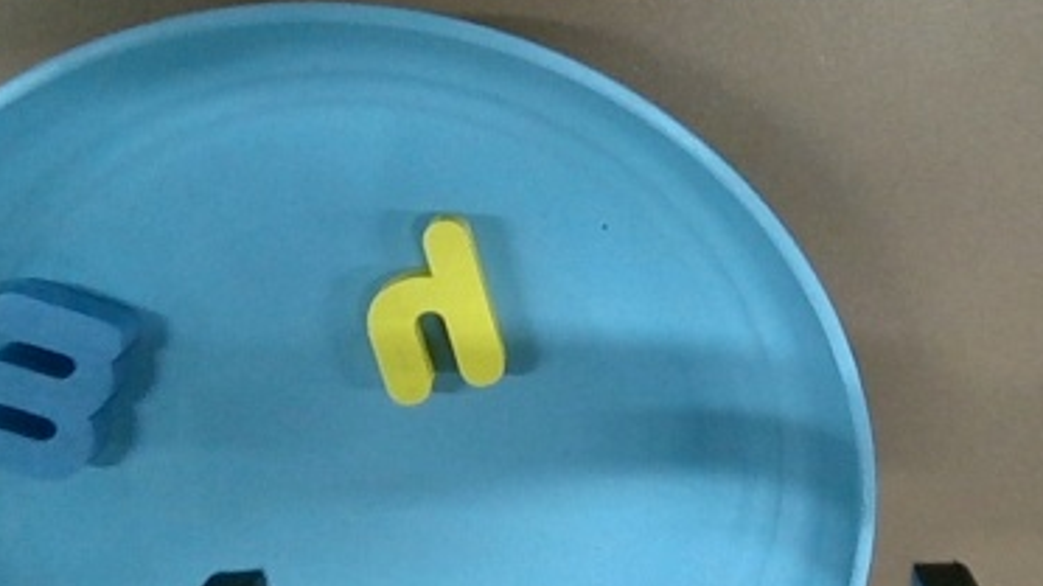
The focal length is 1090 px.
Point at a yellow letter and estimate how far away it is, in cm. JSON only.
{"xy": [435, 309], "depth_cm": 20.4}
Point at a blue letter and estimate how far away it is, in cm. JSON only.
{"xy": [49, 379], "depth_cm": 19.9}
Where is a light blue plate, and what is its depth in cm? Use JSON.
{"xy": [842, 407], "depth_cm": 20.4}
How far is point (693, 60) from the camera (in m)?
0.207
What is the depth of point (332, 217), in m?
0.205
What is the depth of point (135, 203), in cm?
19.9
